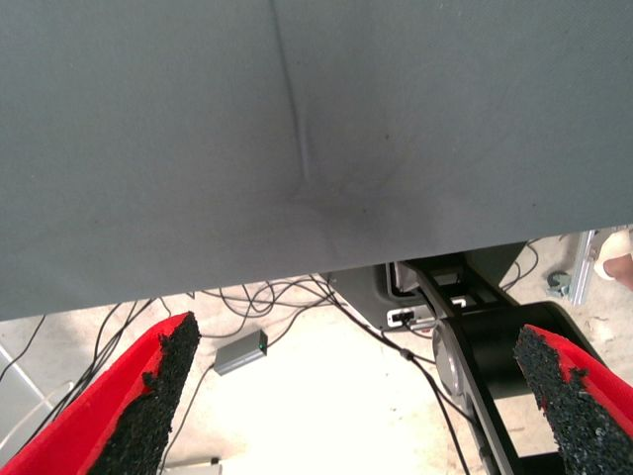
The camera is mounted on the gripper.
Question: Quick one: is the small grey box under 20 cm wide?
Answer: Yes

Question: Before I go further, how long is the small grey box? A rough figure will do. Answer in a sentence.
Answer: My estimate is 22 cm.

